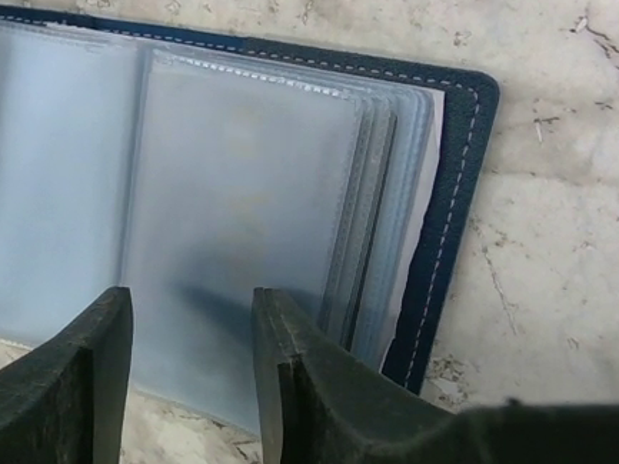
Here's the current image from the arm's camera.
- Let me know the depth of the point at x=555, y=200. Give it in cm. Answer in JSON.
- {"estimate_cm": 13.9}
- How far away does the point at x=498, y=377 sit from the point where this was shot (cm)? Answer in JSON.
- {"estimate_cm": 15.4}
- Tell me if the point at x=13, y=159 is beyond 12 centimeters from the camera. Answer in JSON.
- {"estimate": true}
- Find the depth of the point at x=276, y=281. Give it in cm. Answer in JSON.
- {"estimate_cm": 15.6}
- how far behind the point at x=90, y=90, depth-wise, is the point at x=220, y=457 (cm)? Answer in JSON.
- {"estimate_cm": 3.0}
